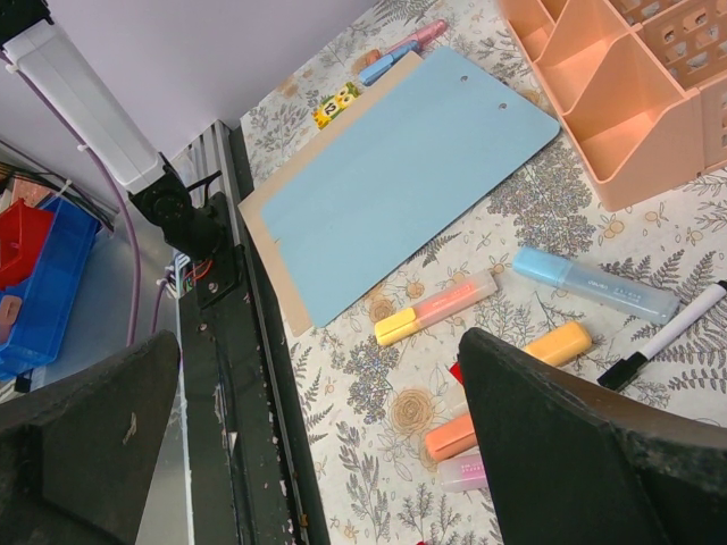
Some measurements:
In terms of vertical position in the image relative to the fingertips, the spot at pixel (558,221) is further up.
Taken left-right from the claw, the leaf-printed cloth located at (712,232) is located 279 mm to the right.
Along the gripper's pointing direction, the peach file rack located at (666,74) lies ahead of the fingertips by 231 mm.
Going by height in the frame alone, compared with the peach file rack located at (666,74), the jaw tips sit lower.
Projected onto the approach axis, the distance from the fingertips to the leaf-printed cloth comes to 166 mm.
